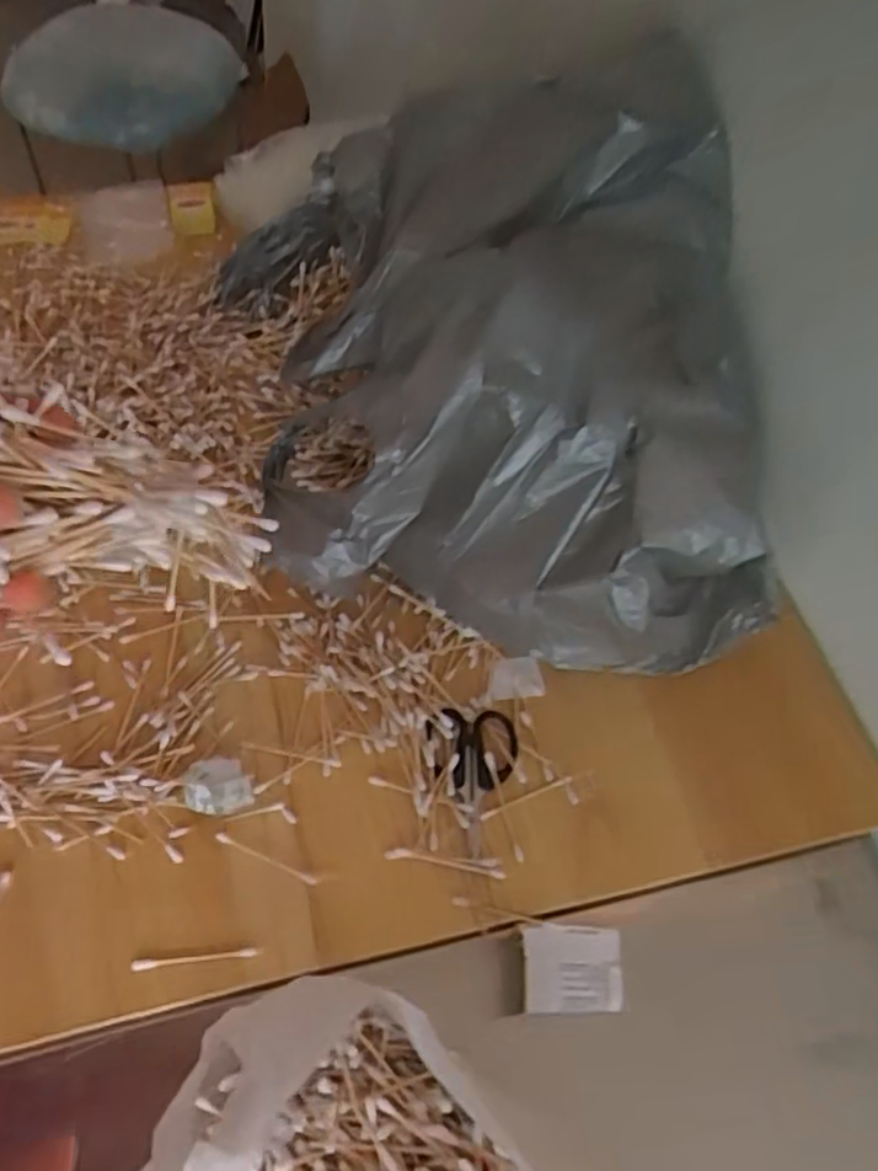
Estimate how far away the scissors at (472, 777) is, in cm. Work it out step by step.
Edges: (456, 708), (477, 857)
Physical size across the line of sight ≈ 10.1 cm
Size in pixels = sqrt((477 - 456)^2 + (857 - 708)^2) = 150 px
Focal length ≈ 810 px
Depth = focal length * physical size / size in pixels = 810 * 10.1 / 150 = 54.5 cm
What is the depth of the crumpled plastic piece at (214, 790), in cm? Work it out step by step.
Edges: (182, 787), (253, 787)
Physical size across the line of sight ≈ 4.7 cm
Size in pixels = 253 - 182 = 71 px
Depth = focal length * physical size / size in pixels = 810 * 4.7 / 71 = 53.6 cm
